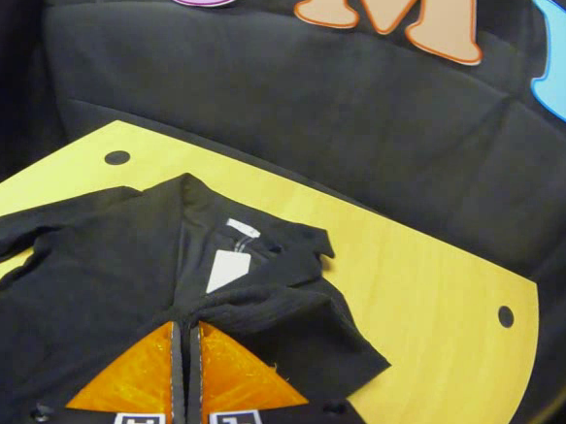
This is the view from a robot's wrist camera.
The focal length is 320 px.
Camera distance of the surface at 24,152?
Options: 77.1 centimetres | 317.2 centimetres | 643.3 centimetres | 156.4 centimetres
77.1 centimetres
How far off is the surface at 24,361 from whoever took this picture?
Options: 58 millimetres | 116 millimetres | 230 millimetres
230 millimetres
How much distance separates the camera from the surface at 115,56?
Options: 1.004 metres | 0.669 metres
0.669 metres
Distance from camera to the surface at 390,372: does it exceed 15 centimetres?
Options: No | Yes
Yes
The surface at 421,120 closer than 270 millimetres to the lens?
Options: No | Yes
No
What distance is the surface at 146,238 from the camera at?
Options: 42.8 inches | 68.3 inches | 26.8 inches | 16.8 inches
16.8 inches
